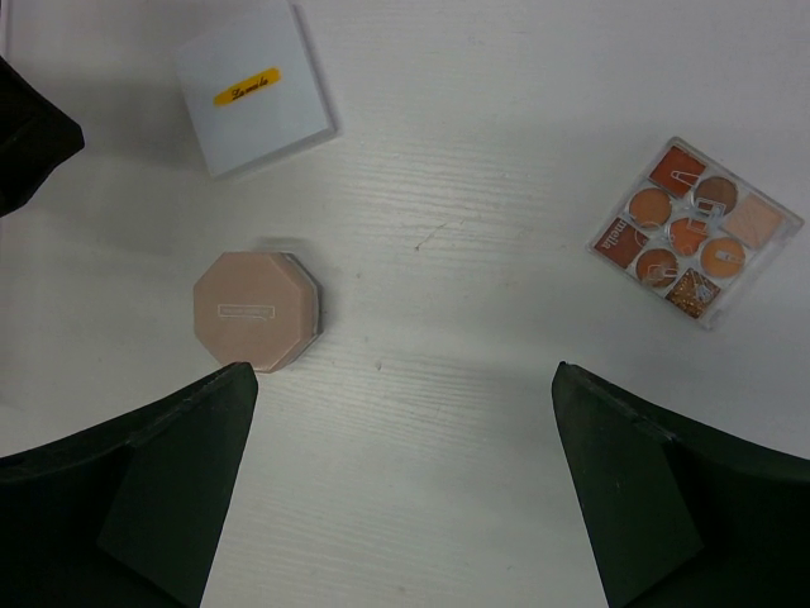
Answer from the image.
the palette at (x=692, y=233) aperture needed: 7 centimeters
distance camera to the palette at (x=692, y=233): 23 centimeters
